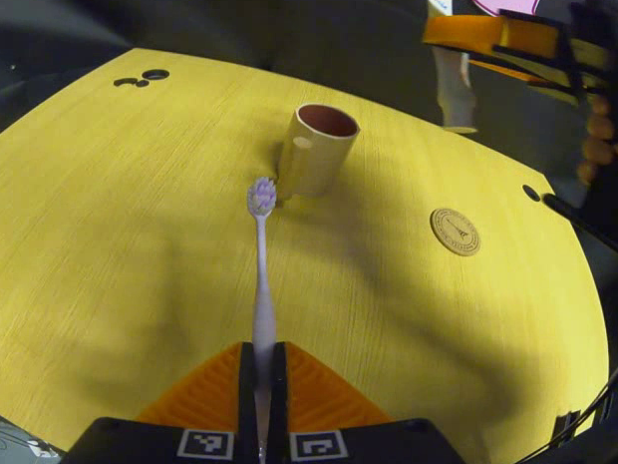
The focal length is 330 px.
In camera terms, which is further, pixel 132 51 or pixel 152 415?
pixel 132 51

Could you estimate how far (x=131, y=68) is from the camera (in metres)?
0.475

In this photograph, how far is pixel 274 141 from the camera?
1.444 feet

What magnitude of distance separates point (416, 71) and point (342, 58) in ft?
0.484

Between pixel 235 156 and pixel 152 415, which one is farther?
pixel 235 156

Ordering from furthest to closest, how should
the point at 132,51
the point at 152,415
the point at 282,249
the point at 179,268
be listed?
1. the point at 132,51
2. the point at 282,249
3. the point at 179,268
4. the point at 152,415

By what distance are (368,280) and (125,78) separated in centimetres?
55.6

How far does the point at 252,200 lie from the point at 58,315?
0.211 metres

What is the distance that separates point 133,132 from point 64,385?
0.360 m

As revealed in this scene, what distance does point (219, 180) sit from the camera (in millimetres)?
359

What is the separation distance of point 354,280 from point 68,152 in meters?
0.388

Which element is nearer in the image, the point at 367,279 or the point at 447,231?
the point at 367,279

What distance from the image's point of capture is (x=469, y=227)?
45.4cm

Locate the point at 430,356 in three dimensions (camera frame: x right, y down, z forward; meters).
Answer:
(0.130, 0.148, 0.296)

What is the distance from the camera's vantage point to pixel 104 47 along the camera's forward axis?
47.8 centimetres

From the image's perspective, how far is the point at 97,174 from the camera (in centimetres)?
30.4

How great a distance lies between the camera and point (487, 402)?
10.64 inches

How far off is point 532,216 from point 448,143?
0.844 ft

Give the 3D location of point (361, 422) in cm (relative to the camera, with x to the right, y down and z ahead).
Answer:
(1.8, 6.6, 8.1)

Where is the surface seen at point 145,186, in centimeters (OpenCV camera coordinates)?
(-18.1, -5.6, 31.7)

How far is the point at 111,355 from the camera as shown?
201 mm

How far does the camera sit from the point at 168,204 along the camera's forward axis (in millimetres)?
313

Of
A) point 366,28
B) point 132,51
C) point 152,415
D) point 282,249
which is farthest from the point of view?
point 132,51
